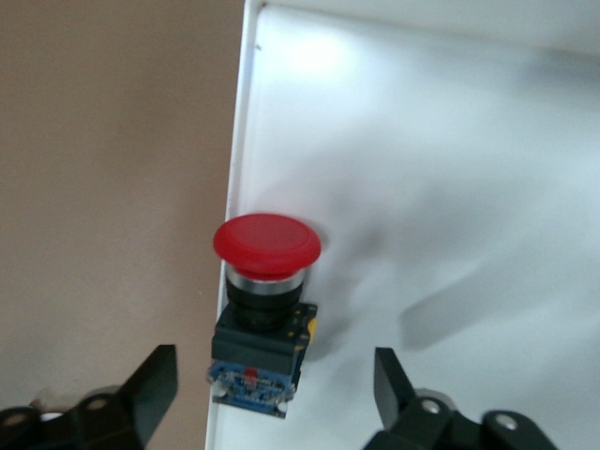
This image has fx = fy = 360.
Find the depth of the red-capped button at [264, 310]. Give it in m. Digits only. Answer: 0.194
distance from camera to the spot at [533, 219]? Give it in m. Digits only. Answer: 0.201
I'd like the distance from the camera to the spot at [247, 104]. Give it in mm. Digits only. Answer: 207
